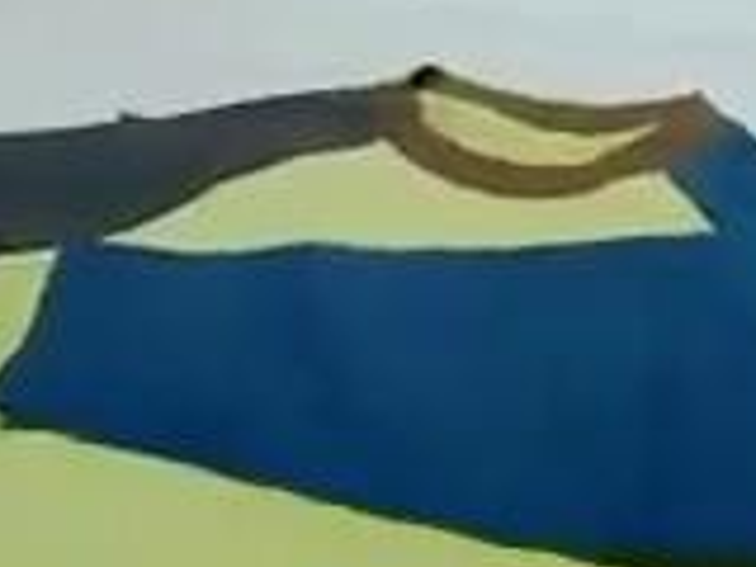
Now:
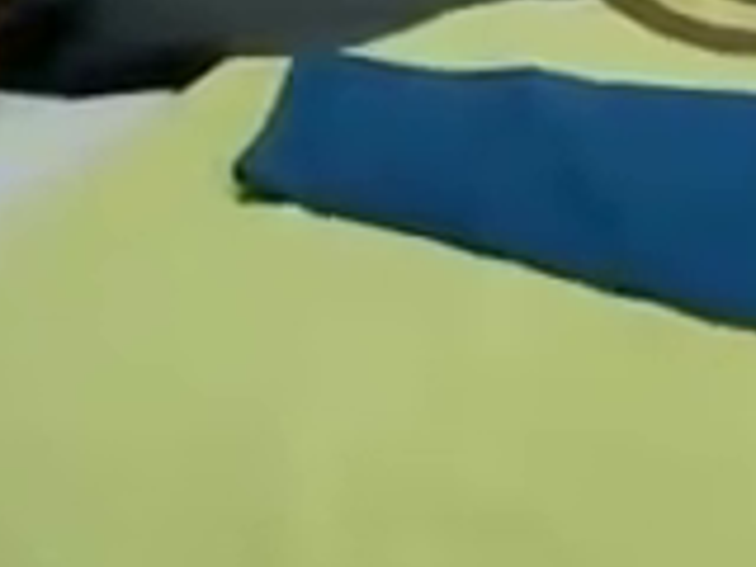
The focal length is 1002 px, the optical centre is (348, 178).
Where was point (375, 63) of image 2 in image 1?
[142, 253]
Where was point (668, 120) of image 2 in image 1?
[464, 293]
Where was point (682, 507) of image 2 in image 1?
out of view
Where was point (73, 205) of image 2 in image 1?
out of view
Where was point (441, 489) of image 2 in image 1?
out of view
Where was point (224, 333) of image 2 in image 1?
out of view
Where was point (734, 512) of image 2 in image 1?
out of view
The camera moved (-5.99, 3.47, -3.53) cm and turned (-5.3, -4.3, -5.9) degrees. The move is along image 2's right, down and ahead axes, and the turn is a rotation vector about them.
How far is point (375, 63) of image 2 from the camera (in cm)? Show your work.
Match in image 1: (142, 253)
Lens distortion: small
With the camera's turn undone = (142, 253) rotated by (5.3, 4.3, 5.9) degrees = (218, 143)
Parallax in x = 218 − 375 = -157 px
Pixels from centre = 218 − 348 = -130 px
Depth = (focal length × move right − pixels from centre × move ahead) / parallax = (1002 × (-5.99) − (-130) × (-3.53)) / (-157) = (-6001.98 − 458.9) / (-157) = -6460.88 / (-157) = 41.2 cm
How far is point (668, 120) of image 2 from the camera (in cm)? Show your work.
Match in image 1: (464, 293)
Lens distortion: too large to triangulate
Estimated depth ≈ 36.3 cm
